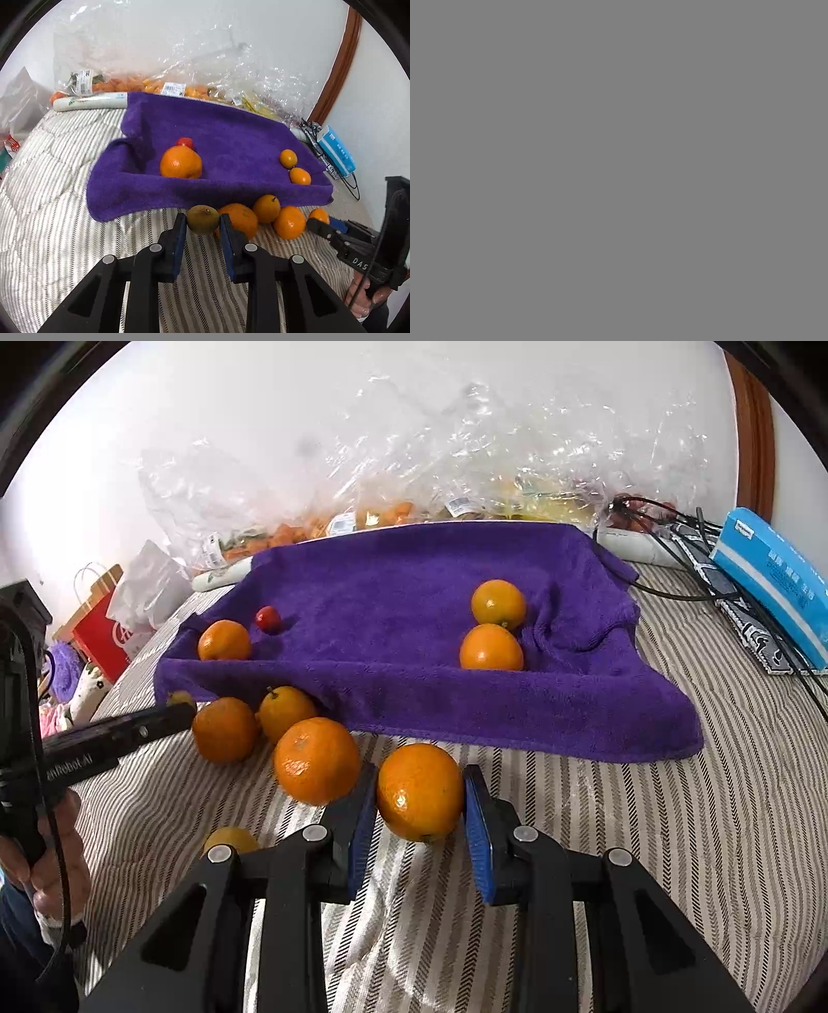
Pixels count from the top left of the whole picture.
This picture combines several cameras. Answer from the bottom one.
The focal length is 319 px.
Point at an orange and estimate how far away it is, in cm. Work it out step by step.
Pixel: (421, 792)
Edge pixels: (376, 792), (463, 792)
Size in the image = 463 − 376 = 87 px
Physical size ≈ 2.9 cm
Depth = focal length × physical size / size in the image = 319 × 2.9 / 87 = 10.6 cm
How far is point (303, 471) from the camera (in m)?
0.355
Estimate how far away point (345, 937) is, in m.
0.095
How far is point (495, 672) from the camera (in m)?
0.128
